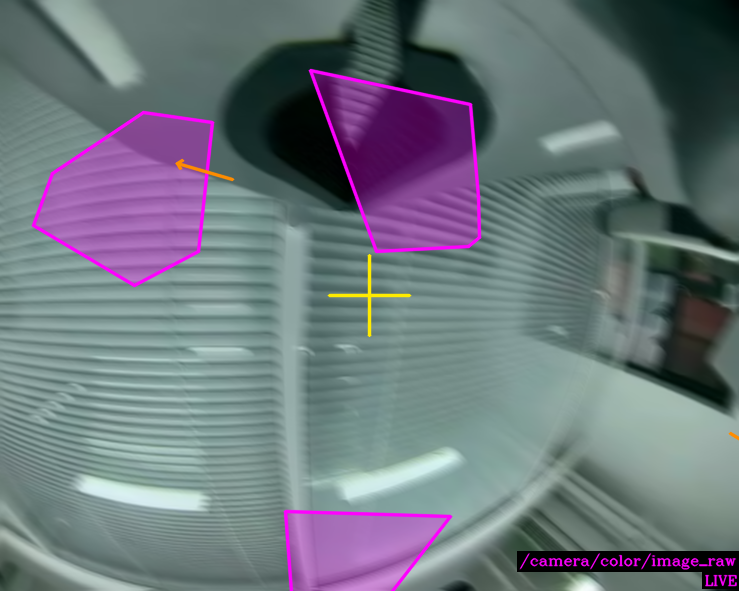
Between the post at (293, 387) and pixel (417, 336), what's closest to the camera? The post at (293, 387).
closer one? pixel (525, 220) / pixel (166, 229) Pixel (166, 229).
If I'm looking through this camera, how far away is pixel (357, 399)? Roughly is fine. Approx. 14 inches.
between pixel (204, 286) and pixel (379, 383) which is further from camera Pixel (379, 383).
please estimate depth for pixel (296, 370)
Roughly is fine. Approx. 11 inches.
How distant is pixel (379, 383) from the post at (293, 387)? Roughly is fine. Approx. 6 inches.
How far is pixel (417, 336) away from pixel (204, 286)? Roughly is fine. Approx. 13 inches.
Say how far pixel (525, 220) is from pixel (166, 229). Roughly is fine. Approx. 27 inches.
